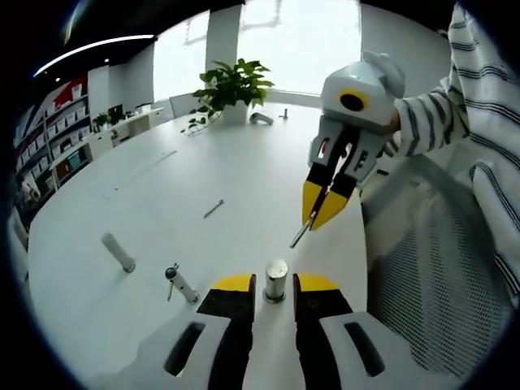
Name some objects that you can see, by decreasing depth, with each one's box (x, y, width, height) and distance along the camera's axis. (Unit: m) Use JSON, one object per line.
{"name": "green potted plant", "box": [181, 58, 93, 75], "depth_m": 0.695}
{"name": "white cylinder", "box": [171, 271, 28, 34], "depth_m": 0.149}
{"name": "silver metal cylinder", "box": [263, 259, 25, 44], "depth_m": 0.137}
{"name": "metal cylinder with pin", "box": [165, 263, 35, 42], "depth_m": 0.124}

